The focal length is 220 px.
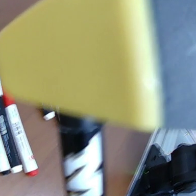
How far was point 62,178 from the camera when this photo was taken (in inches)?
12.44

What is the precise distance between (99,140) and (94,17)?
0.129ft

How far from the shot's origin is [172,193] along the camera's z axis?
1.234 feet

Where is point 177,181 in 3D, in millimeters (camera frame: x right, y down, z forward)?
(141, 145, 341)

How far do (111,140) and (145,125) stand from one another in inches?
15.52

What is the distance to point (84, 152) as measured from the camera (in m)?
0.062

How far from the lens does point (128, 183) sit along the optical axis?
0.401 metres

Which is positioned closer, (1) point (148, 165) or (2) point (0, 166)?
(2) point (0, 166)

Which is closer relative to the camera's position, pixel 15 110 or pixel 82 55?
pixel 82 55

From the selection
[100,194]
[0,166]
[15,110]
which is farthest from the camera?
[15,110]

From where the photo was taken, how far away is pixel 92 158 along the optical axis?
0.210 ft

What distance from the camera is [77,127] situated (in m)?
0.060

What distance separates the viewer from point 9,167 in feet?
0.851

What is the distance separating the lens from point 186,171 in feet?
1.113

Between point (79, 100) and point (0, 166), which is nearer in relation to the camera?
point (79, 100)

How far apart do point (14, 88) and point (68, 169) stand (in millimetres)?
32

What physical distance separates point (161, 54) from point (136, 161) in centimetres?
43.8

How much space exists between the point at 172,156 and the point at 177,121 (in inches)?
14.61

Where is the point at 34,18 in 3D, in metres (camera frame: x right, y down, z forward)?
(-0.013, -0.016, 0.041)

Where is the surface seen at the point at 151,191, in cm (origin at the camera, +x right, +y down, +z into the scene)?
(10.8, 18.8, 39.8)

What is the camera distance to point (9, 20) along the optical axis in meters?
0.384

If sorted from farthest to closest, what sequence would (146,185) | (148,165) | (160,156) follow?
(160,156) → (148,165) → (146,185)

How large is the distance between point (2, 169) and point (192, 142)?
23.96 inches
